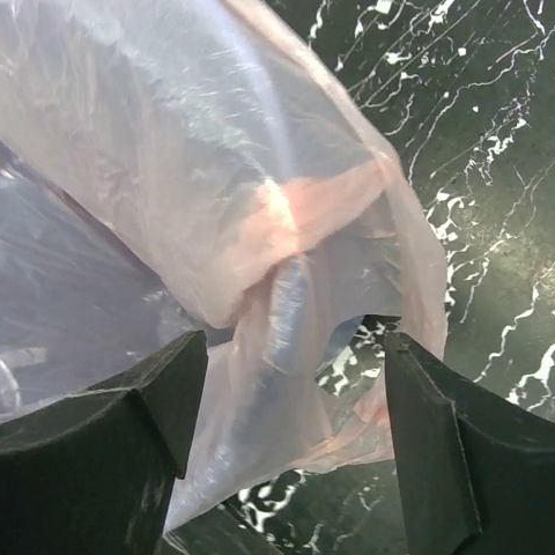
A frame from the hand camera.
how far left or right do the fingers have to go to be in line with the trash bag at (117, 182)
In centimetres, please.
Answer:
Looks like 7.7cm left.
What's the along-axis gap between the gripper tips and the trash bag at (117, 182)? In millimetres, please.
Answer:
It's 89mm.
